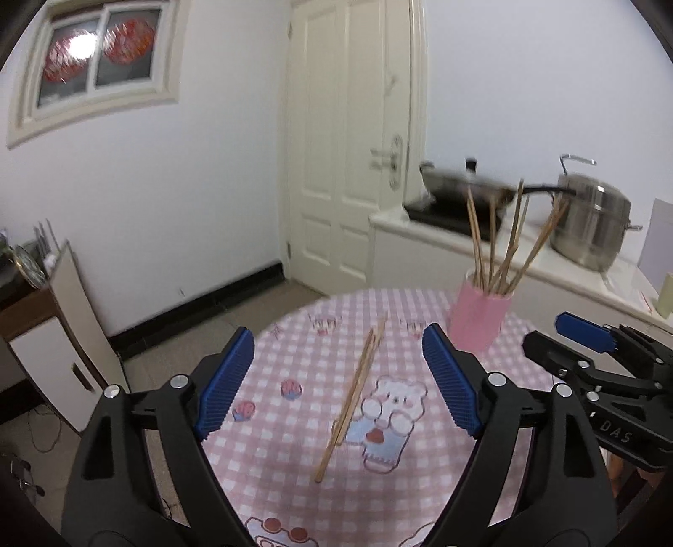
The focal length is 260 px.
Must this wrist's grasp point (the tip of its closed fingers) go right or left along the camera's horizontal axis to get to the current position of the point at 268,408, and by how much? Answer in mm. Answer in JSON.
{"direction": "left", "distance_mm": 83}

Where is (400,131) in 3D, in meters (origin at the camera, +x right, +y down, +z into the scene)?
(0.276, -0.571, 1.046)

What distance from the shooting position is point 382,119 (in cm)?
107.9

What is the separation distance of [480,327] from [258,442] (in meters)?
0.323

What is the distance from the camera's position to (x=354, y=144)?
122.5 centimetres

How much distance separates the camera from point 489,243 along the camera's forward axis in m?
0.591

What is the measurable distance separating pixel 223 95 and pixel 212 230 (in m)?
0.816

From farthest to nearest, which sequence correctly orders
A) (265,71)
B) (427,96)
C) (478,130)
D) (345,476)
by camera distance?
1. (265,71)
2. (427,96)
3. (478,130)
4. (345,476)

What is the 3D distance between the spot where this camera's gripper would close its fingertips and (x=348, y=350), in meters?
0.252

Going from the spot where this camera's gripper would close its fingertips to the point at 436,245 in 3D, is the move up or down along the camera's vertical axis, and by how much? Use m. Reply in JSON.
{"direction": "up", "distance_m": 0.069}

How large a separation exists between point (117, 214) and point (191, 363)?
858mm

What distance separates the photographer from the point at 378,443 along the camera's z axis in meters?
0.227

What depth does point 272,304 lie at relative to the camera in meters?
1.630

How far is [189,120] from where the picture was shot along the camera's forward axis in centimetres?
108.5

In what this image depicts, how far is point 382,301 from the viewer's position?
0.477 m

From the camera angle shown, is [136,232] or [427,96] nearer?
[427,96]

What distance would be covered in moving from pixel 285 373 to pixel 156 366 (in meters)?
1.216

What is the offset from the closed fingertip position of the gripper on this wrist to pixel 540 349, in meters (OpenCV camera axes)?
(0.120, 0.019, -0.017)

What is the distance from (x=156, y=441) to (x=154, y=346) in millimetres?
635

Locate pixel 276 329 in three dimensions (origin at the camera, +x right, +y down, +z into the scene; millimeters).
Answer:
(-98, 111, 396)

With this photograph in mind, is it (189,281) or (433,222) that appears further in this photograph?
(189,281)

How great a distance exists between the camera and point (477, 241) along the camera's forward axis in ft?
1.190

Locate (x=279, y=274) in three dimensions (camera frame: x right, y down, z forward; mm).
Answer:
(-448, 110, 1938)

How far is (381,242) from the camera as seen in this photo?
0.726m

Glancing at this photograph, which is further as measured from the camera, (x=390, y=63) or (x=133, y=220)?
(x=133, y=220)

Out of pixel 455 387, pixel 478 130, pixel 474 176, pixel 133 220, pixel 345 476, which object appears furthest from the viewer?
pixel 133 220

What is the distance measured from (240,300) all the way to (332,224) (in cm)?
79.1
